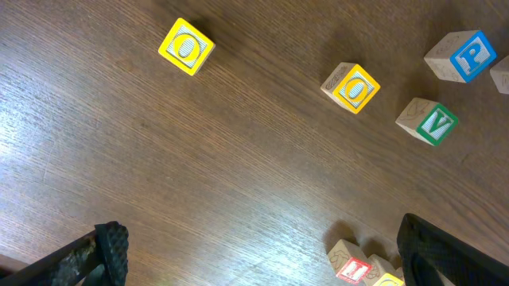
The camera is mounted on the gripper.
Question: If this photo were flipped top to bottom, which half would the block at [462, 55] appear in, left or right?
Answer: right

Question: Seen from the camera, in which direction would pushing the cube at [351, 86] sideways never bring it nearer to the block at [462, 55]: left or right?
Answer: left

